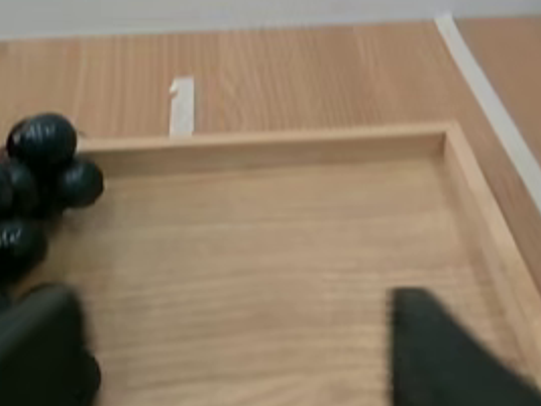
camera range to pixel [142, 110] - 0.418 meters
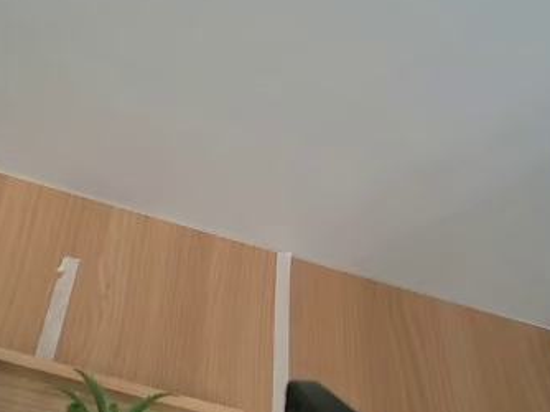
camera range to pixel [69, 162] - 0.459 meters
